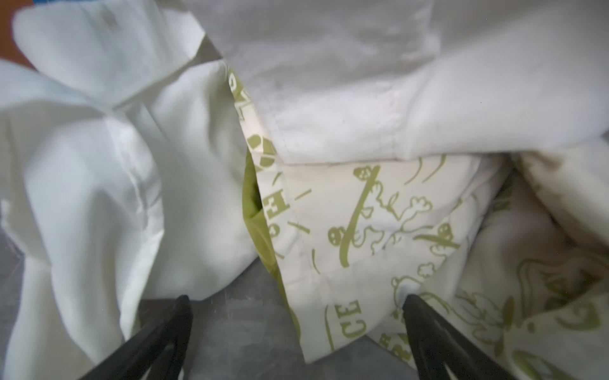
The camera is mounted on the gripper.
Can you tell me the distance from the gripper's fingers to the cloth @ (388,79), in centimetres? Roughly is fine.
9
